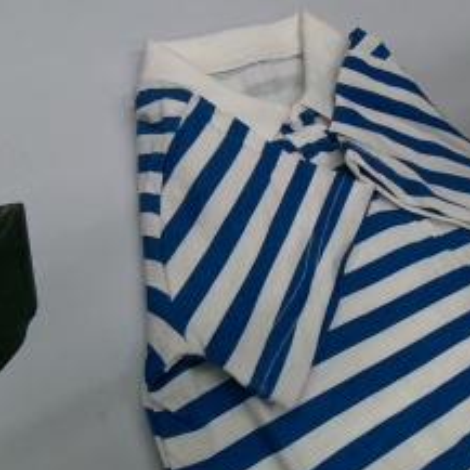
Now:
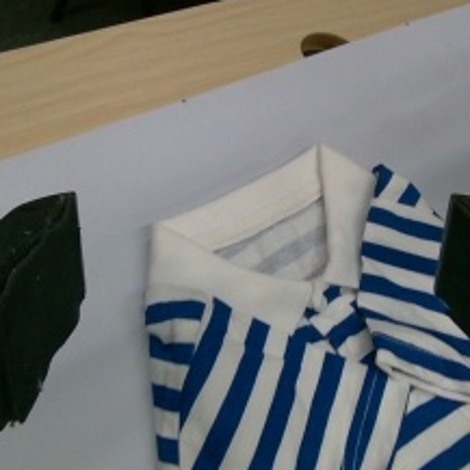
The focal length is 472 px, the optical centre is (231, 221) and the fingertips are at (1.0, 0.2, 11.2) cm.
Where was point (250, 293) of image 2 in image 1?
[232, 103]
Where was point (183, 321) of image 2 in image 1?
[171, 101]
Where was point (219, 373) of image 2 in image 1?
[202, 145]
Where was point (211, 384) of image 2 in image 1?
[193, 151]
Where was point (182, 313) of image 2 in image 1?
[171, 96]
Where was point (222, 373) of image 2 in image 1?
[204, 146]
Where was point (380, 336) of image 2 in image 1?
[350, 145]
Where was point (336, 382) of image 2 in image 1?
[308, 181]
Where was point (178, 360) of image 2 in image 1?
[165, 130]
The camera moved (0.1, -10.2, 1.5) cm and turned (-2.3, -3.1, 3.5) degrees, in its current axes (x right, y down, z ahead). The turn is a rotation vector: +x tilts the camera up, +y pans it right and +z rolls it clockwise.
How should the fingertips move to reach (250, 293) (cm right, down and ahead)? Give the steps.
Match in image 1: (232, 103)
Lens distortion: small
Corrected for the turn = (232, 103) rotated by (2.3, 3.1, -3.5) degrees = (250, 82)
Parallax in y = 82 - 293 = -211 px
Pixels from centre = 82 - 221 = -139 px
Depth = (focal length * move down - pixels from centre * move ahead) / parallax = (472 * (-10.2) - (-139) * 1.5) / (-211) = (-4814.4 - (-208.5)) / (-211) = -4605.9 / (-211) = 21.8 cm
Right of the camera = (x - centre x) * depth / focal length = (250 - 231) * 21.8 / 472 = 0.9 cm
Down from the camera = (y - centre y) * depth / focal length = (293 - 221) * 21.8 / 472 = 3.3 cm
Offset = (right, down, depth) - fingertips = (0.9, 3.3, 21.8) - (1.0, 0.2, 11.2) = (-0.1, 3.1, 10.6) cm
Between the fingers? no
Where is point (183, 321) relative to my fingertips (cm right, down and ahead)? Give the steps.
Match in image 1: (171, 101)
Lens distortion: small
Corrected for the turn = (171, 101) rotated by (2.3, 3.1, -3.5) degrees = (188, 85)
Parallax in y = 85 - 321 = -236 px
Pixels from centre = 85 - 221 = -136 px
Depth = (focal length * move down - pixels from centre * move ahead) / parallax = (472 * (-10.2) - (-136) * 1.5) / (-236) = (-4814.4 - (-204)) / (-236) = -4610.4 / (-236) = 19.5 cm
Right of the camera = (x - centre x) * depth / focal length = (183 - 231) * 19.5 / 472 = -2.0 cm
Down from the camera = (y - centre y) * depth / focal length = (321 - 221) * 19.5 / 472 = 4.1 cm
Offset = (right, down, depth) - fingertips = (-2.0, 4.1, 19.5) - (1.0, 0.2, 11.2) = (-3.0, 3.9, 8.3) cm
Between the fingers? no
